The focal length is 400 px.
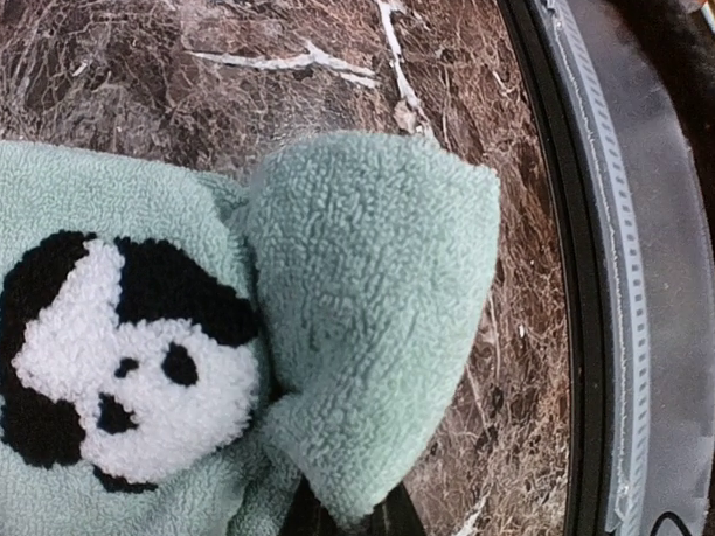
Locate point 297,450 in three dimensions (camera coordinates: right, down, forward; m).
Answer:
(-0.011, 0.034, 0.070)

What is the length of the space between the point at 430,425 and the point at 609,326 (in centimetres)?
20.0

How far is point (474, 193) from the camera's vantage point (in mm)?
71

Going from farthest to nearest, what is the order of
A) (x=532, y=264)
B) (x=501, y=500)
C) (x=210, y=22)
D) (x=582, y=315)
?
(x=582, y=315), (x=532, y=264), (x=501, y=500), (x=210, y=22)

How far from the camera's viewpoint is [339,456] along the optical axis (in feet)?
0.216

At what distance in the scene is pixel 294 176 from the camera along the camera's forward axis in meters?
0.073

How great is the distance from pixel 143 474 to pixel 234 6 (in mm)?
147

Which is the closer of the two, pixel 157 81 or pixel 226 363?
pixel 226 363

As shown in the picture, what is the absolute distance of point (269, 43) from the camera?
12.4 cm

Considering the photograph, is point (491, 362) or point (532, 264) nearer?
point (491, 362)

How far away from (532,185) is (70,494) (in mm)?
216

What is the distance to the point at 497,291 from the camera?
0.530ft

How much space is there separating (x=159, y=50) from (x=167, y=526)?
13.2cm

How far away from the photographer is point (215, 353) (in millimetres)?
73

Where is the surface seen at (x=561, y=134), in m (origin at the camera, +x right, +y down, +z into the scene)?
(0.128, -0.082, 0.219)

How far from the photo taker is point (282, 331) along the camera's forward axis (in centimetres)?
7.6

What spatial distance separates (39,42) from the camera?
0.269ft

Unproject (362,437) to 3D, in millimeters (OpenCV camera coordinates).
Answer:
(1, 30, 66)

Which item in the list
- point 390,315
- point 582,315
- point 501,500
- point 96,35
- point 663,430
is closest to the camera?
point 390,315

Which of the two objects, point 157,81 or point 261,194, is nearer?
point 261,194

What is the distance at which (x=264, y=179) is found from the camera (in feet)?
0.251

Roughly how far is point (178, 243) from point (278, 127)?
62 mm

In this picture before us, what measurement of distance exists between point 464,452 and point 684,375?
333mm
